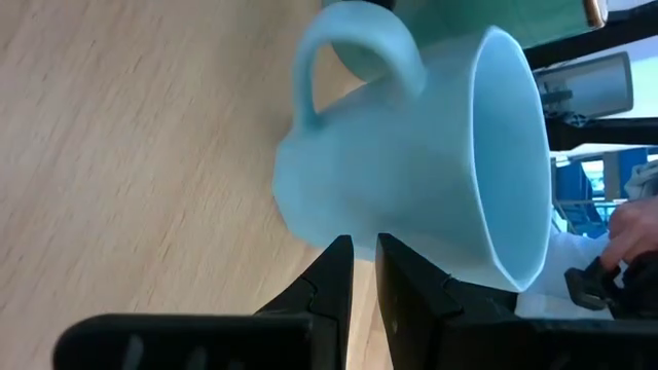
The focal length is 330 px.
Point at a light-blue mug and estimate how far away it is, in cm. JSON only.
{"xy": [416, 163], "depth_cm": 10.6}
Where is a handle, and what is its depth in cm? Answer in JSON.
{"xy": [355, 22], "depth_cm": 9.9}
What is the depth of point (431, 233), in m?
0.112
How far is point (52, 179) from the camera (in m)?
0.100
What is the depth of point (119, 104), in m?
0.115
